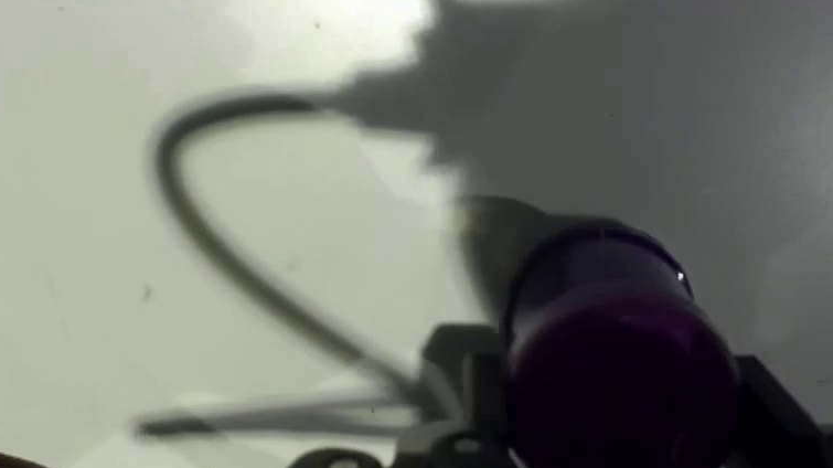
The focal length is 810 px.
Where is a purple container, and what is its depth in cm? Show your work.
Location: (622, 370)
Edge pixels: (507, 371), (733, 362)
Apparent size = sqrt((733 - 507)**2 + (371 - 362)**2) = 226 px
Actual size ~ 4.0 cm
Distance from the camera = focal length * actual size / apparent size = 810 * 4.0 / 226 = 14.3 cm
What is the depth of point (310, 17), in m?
0.19
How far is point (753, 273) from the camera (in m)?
0.20
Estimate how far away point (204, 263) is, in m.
0.21
